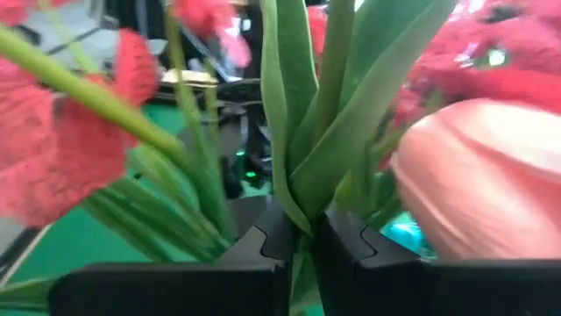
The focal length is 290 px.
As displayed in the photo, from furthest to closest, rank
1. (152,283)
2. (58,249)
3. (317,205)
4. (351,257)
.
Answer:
(58,249) > (317,205) > (351,257) > (152,283)

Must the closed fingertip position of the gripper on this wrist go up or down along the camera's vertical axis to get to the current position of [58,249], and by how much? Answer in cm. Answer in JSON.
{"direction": "down", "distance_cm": 9.2}

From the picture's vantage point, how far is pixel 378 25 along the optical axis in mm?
77

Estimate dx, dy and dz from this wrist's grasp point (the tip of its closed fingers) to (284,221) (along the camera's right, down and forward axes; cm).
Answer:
(-0.9, -0.1, -3.2)

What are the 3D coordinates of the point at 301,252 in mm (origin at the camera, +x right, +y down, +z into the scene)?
(7, 32, 94)

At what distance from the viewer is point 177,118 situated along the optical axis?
22.64 inches

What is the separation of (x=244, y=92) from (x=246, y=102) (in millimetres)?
11

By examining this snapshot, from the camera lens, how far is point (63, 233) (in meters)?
0.35

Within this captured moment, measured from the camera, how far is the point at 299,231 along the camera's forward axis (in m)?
0.09

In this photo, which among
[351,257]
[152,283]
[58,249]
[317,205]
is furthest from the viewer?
[58,249]

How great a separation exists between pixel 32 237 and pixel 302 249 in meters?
0.40

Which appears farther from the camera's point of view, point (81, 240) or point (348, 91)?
point (81, 240)

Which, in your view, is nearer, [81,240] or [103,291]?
[103,291]

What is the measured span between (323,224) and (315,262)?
0.75 inches

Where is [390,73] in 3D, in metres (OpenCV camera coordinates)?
(0.030, -0.022, 0.076)

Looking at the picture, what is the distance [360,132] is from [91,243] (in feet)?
1.26

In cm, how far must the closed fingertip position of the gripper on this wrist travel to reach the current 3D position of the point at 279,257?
5.1

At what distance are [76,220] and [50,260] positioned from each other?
0.186 ft

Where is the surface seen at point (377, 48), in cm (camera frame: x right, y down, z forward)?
(2.8, -3.0, 7.9)

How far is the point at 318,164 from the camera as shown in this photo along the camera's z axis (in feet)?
0.27

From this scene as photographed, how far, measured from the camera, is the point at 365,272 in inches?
2.21

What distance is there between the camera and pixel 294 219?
0.273ft

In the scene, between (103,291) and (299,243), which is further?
(299,243)

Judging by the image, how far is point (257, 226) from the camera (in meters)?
0.07

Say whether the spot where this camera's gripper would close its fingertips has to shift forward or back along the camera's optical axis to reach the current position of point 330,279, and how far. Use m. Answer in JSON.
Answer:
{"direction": "back", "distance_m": 0.032}

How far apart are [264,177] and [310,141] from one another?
0.26m

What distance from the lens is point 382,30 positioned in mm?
78
